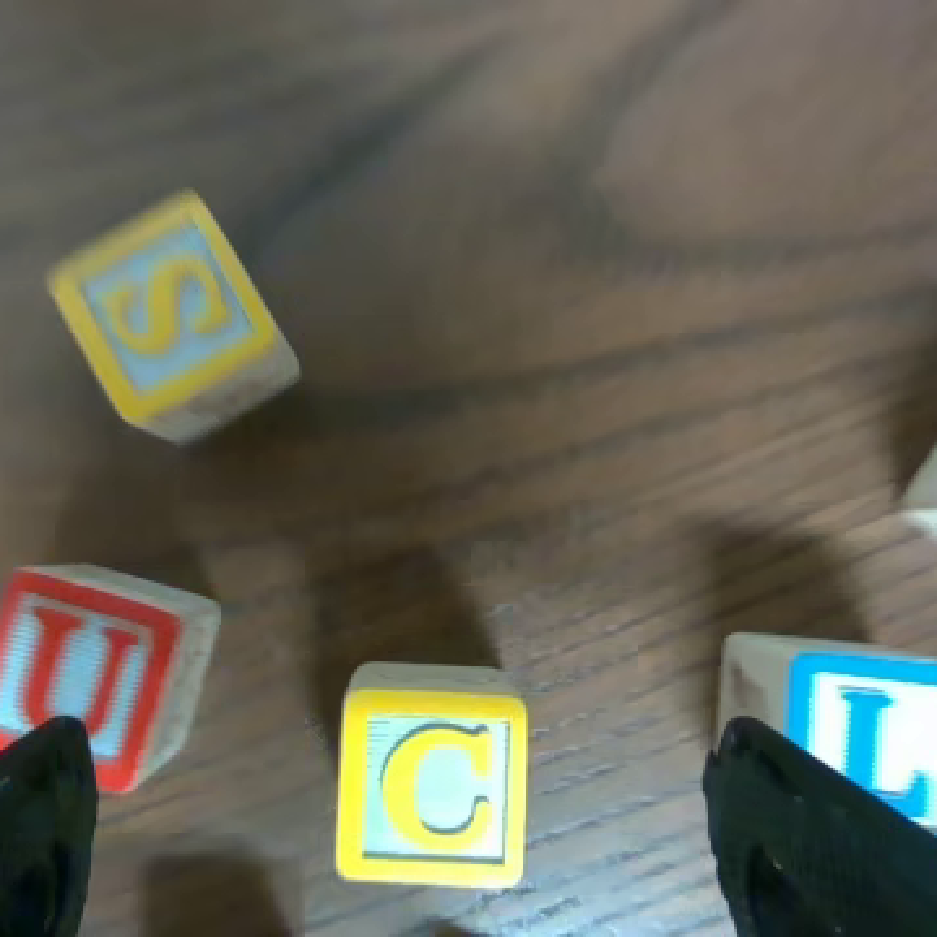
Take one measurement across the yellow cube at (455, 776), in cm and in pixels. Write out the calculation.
Physical size ≈ 2.9 cm
Edge pixels: (339, 771), (524, 779)
Size in the image = √((524 - 339)² + (779 - 771)²) = 185 px
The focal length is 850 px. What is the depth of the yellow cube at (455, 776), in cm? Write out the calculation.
Distance from the camera = focal length × physical size / size in the image = 850 × 2.9 / 185 = 13.3 cm
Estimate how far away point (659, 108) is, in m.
0.175
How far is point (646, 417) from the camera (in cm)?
16.9
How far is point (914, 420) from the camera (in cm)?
16.8
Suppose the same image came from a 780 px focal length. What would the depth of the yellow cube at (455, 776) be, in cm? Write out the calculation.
Distance from the camera = focal length × physical size / size in the image = 780 × 2.9 / 185 = 12.2 cm
